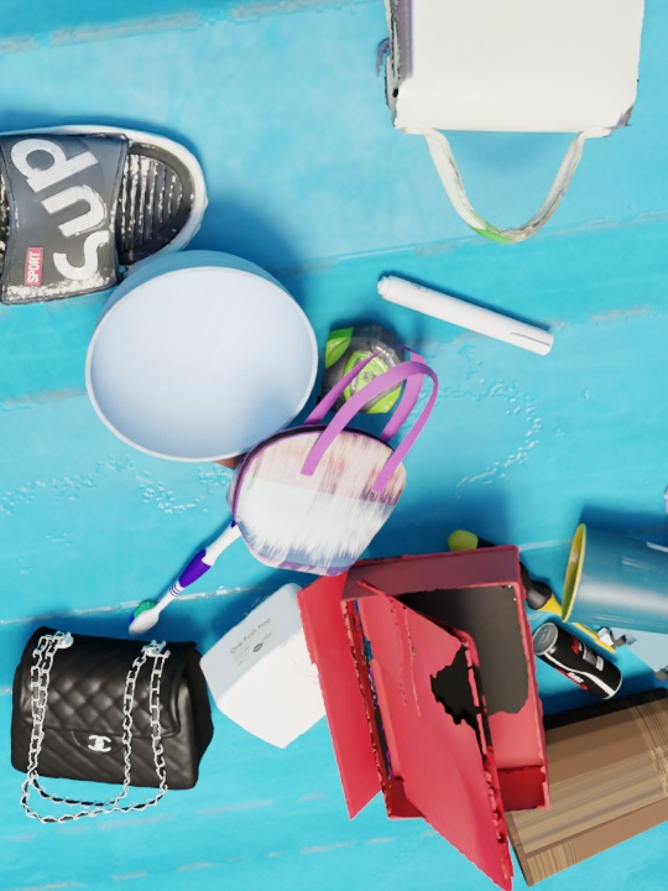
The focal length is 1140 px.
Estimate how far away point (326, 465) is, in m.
0.749
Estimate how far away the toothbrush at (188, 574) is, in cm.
87.8
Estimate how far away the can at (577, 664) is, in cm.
95.3
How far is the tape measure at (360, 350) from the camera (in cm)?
80.4
